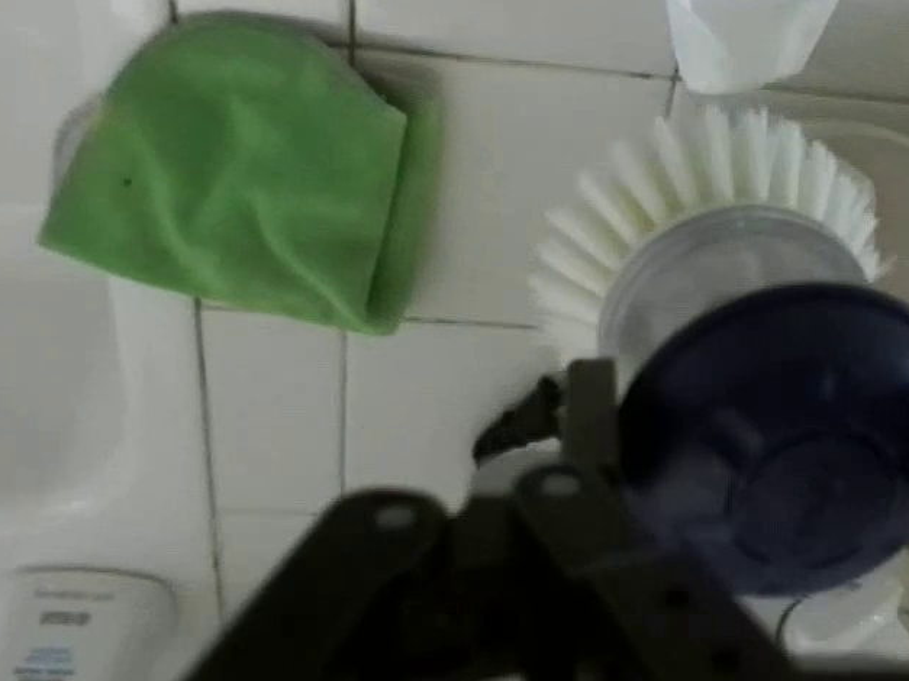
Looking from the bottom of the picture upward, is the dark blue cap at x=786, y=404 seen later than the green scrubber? no
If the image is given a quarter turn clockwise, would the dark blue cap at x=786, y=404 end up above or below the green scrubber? below
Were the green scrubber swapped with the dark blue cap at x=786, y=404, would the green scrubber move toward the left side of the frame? no
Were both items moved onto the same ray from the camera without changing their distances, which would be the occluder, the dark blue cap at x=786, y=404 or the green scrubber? the dark blue cap
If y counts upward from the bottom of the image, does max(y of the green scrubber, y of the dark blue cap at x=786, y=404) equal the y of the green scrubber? yes
